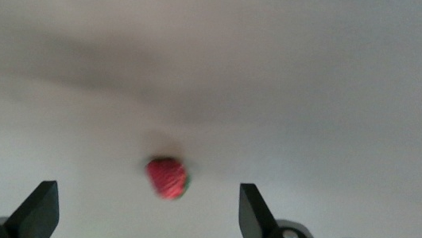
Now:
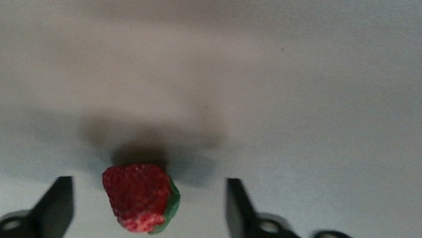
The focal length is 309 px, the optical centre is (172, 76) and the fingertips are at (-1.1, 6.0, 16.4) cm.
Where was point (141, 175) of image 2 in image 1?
[170, 168]
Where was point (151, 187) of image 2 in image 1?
[176, 175]
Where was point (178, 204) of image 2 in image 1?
[191, 182]
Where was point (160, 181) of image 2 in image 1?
[181, 171]
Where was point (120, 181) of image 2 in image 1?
[157, 172]
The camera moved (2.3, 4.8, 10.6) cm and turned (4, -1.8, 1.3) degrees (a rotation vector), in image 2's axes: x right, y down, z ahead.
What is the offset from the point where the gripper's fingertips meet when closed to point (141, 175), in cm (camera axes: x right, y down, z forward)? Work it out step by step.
Same point in image 1: (170, 168)
Lens distortion: small
With the camera's turn undone = (170, 168) rotated by (-4, 1.8, -1.3) degrees = (182, 192)
Disparity in x = 182 - 141 = 41 px
Pixels from centre = 182 - 172 = 10 px
Depth = (focal length · move right - pixels from centre · move ahead) / disparity = (309 · 2.3 - 10 · 10.6) / 41 = (710.7 - 106) / 41 = 604.7 / 41 = 14.7 cm
Right of the camera = (x - centre x) · depth / focal length = (141 - 172) · 14.7 / 309 = -1.5 cm
Down from the camera = (y - centre y) · depth / focal length = (175 - 76) · 14.7 / 309 = 4.7 cm
Offset = (right, down, depth) - fingertips = (-1.5, 4.7, 14.7) - (-1.1, 6.0, 16.4) = (-0.4, -1.3, -1.7) cm
Between the fingers? maybe
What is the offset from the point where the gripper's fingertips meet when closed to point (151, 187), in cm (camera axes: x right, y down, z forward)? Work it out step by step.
Same point in image 1: (176, 175)
Lens distortion: small, but the point shifts too little to triangulate reliably
Depth ≈ 14.2 cm
Right of the camera = (x - centre x) · depth / focal length = (151 - 172) · 14.2 / 309 = -1.0 cm
Down from the camera = (y - centre y) · depth / focal length = (187 - 76) · 14.2 / 309 = 5.1 cm
Offset = (right, down, depth) - fingertips = (-1.0, 5.1, 14.2) - (-1.1, 6.0, 16.4) = (0.1, -0.9, -2.2) cm
Between the fingers? maybe
